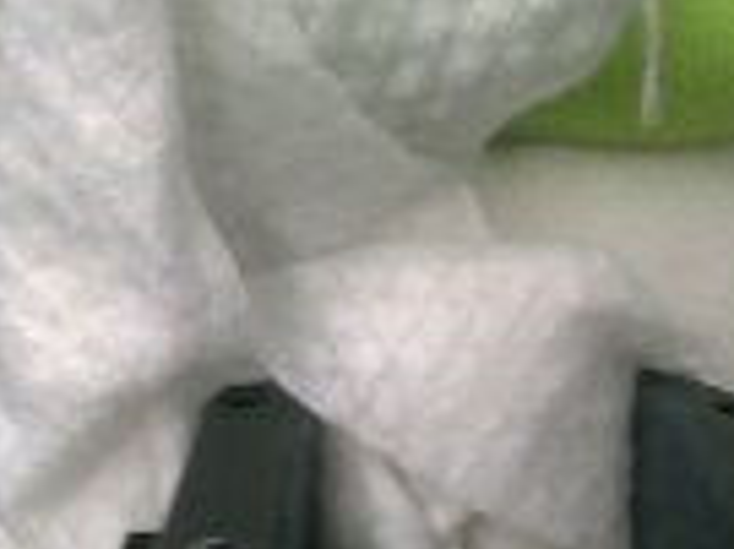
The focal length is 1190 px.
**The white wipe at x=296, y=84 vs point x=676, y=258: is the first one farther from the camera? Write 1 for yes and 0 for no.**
0

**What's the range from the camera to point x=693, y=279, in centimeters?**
12.1 centimeters, roughly.

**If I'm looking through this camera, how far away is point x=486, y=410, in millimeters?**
Maybe 99 millimeters.

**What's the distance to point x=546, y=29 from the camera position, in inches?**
I'd say 4.0 inches.

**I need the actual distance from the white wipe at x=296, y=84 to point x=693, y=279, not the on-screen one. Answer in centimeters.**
It comes to 4.7 centimeters.

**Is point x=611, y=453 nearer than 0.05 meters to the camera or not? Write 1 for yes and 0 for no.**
0

